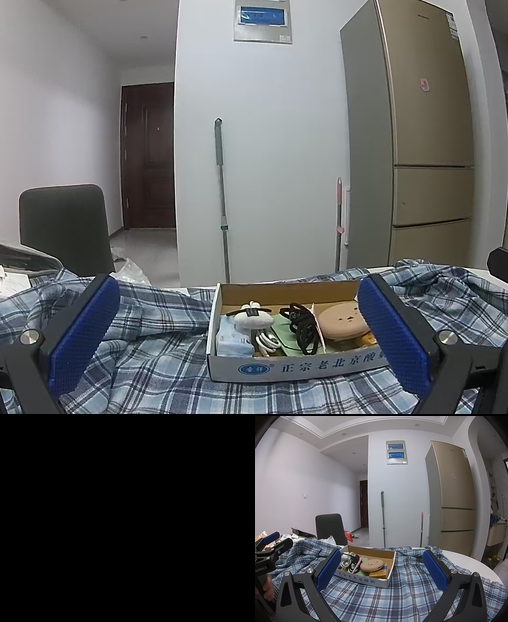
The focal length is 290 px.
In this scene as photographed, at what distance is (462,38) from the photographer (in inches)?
46.09

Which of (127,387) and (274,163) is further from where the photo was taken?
(274,163)

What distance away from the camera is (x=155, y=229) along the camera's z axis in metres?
3.991

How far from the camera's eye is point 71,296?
27.5 cm

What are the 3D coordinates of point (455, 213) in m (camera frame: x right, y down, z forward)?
(0.955, 0.044, 1.108)

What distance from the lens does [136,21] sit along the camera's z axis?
228.6cm

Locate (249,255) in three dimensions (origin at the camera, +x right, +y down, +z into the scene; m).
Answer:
(-0.028, 0.264, 1.527)

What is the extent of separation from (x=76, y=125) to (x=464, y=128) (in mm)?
3224

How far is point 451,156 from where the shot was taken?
1.062m

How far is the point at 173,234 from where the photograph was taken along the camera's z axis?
3.849 metres

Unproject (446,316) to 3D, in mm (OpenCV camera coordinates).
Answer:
(308, 177, 356)

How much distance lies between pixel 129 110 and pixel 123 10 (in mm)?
1927

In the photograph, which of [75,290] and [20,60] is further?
[20,60]

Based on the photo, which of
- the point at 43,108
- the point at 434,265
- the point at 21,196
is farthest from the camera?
the point at 43,108

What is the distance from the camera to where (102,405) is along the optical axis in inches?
7.51

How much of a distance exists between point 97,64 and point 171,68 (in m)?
1.211

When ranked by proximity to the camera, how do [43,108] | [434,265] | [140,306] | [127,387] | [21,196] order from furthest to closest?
[43,108] → [21,196] → [434,265] → [140,306] → [127,387]

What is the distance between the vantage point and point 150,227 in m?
4.036

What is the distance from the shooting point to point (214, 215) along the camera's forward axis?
1.480 m

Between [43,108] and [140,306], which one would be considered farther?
[43,108]

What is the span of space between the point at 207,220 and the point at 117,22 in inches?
93.99

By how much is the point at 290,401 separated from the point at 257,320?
10.6 centimetres

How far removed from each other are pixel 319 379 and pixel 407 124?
1.074 metres
